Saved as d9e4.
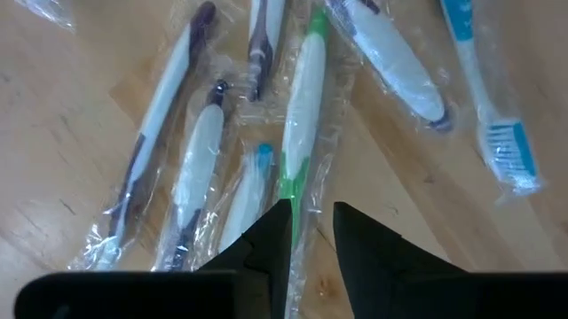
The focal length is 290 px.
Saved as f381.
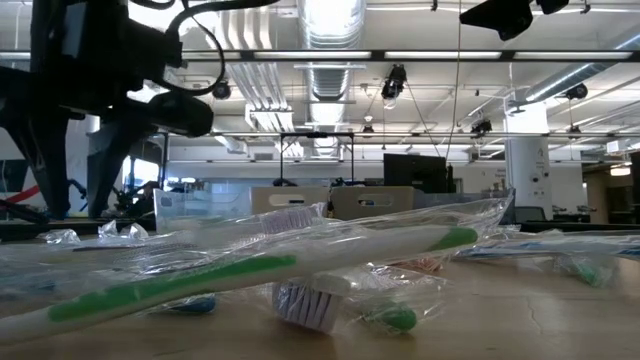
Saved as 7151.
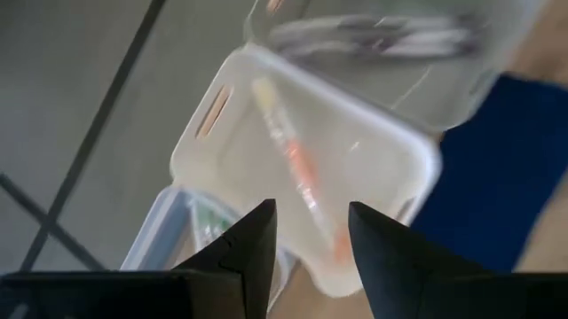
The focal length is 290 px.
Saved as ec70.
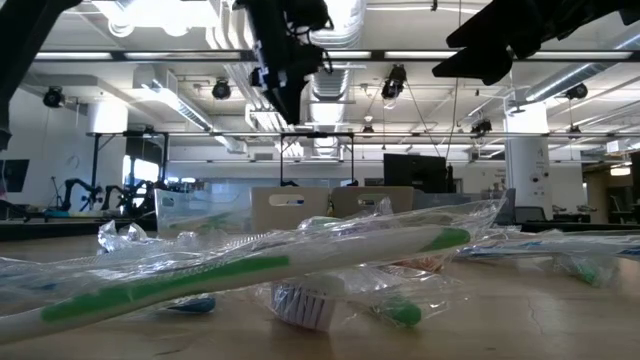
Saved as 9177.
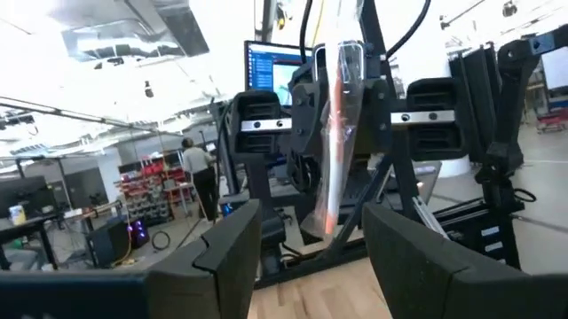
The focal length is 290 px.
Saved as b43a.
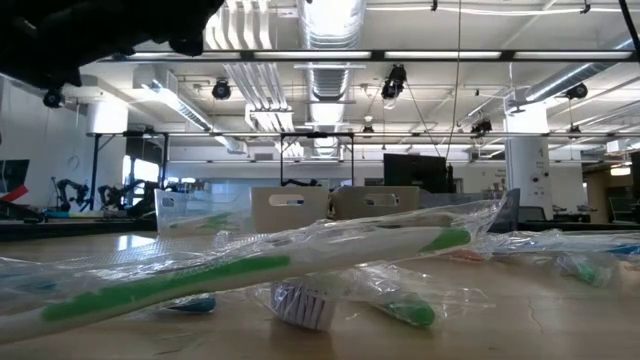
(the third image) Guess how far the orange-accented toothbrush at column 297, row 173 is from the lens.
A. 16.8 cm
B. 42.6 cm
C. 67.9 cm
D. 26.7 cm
D
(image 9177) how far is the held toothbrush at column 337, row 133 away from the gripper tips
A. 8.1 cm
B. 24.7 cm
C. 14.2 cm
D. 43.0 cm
A
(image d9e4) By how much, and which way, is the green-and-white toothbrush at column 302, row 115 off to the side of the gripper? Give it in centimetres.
left: 0.4 cm
